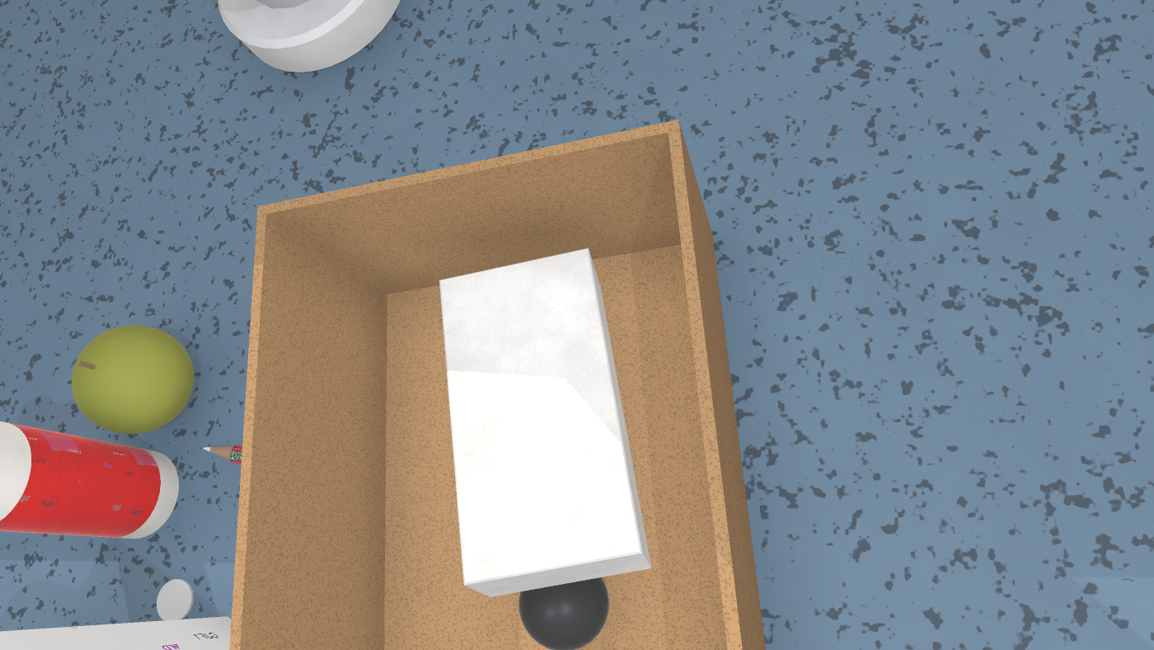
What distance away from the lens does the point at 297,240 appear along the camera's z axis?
40.2 centimetres

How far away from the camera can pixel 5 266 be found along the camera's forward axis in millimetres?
585

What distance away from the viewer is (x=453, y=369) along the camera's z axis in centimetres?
37.6

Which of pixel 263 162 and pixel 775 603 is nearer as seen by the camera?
pixel 775 603

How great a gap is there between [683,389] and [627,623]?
11.9 centimetres

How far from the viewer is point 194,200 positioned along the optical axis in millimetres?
554

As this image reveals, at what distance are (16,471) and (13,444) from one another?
0.014m

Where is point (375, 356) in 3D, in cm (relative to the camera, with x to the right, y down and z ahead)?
(-11.5, 1.8, 46.2)

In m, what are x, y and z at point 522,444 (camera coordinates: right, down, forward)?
(-0.024, 0.052, 0.355)

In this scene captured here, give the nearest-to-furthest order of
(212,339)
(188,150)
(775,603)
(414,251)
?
(775,603)
(414,251)
(212,339)
(188,150)

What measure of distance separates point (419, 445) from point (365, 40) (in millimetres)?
278

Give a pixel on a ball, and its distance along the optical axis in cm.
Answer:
(565, 613), 36.5 cm

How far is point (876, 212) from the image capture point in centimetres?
42.5

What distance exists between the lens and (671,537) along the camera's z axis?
1.320ft

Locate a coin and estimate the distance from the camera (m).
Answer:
(175, 600), 0.468 m

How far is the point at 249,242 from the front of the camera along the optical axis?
1.742ft

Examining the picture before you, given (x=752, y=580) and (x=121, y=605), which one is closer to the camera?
(x=752, y=580)

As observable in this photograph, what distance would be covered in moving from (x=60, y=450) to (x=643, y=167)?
1.083 feet

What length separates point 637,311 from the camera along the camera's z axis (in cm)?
44.1
